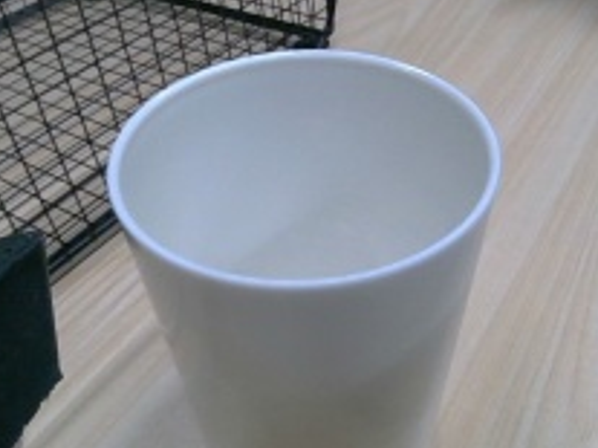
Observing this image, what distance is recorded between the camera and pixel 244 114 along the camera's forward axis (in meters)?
0.15

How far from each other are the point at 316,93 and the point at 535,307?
11.7cm

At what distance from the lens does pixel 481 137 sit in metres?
0.12

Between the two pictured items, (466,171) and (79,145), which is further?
(79,145)

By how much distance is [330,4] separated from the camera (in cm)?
33.5

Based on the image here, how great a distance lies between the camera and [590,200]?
25.3 cm

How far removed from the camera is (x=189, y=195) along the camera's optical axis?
146mm

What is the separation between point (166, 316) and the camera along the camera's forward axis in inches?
4.57

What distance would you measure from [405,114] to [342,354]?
6.2 centimetres

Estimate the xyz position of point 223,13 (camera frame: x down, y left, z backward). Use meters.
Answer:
(-0.130, 0.047, -0.383)

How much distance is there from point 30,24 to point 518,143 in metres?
0.31

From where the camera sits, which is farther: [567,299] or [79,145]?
[79,145]

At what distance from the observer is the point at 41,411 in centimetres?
19.4

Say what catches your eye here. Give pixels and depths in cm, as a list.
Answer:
- cup (307,287): 9.2 cm

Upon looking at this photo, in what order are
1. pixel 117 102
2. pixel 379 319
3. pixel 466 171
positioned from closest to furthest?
pixel 379 319 < pixel 466 171 < pixel 117 102

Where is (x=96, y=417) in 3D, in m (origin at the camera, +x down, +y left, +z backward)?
(0.060, 0.062, -0.192)

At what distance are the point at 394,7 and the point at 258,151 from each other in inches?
10.80

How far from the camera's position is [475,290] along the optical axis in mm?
222
